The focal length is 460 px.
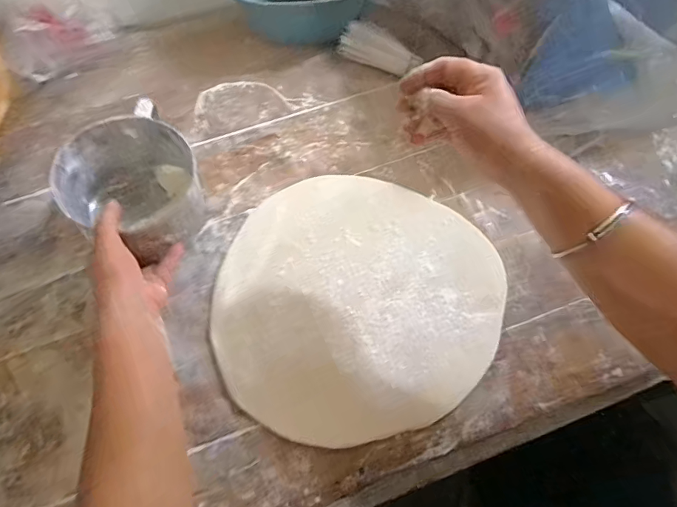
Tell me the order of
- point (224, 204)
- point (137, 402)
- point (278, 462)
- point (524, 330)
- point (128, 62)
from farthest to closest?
1. point (128, 62)
2. point (224, 204)
3. point (524, 330)
4. point (278, 462)
5. point (137, 402)

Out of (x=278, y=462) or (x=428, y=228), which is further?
(x=428, y=228)

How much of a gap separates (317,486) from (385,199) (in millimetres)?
336

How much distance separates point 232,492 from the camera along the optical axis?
444 millimetres

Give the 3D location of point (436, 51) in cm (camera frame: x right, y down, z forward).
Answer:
(15.0, -31.0, 71.5)

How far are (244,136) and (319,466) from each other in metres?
0.435

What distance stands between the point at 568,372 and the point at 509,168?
0.856ft

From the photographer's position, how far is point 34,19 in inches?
29.25

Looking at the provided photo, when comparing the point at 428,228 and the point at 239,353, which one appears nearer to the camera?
the point at 239,353

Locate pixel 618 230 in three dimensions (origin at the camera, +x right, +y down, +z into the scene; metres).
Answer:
(0.202, -0.017, 0.341)

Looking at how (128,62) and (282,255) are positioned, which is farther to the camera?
(128,62)

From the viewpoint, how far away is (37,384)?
49.4 cm

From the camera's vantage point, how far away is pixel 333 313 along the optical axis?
0.523 meters

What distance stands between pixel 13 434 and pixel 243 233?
0.320m

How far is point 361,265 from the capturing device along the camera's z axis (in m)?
0.547

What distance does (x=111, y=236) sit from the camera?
42.9cm

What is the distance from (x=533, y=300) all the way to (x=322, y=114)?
0.371 m

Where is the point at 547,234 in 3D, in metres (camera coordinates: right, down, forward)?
(0.165, -0.015, 0.373)

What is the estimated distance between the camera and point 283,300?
1.727 ft

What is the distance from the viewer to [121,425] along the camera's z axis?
1.144ft

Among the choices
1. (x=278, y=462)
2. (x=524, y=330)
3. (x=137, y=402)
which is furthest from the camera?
(x=524, y=330)

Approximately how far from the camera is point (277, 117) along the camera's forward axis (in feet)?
2.181

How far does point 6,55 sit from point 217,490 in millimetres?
702
